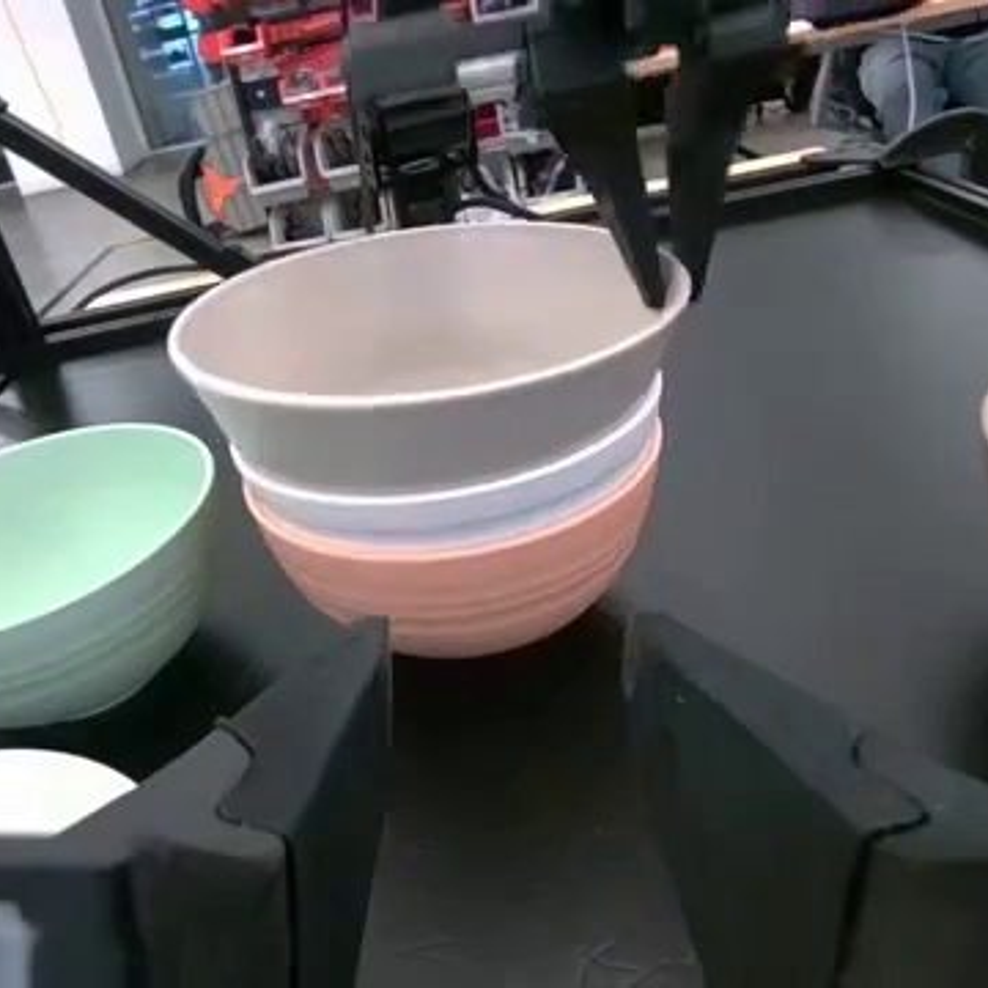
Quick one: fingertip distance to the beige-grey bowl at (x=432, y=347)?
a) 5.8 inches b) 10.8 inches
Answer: b
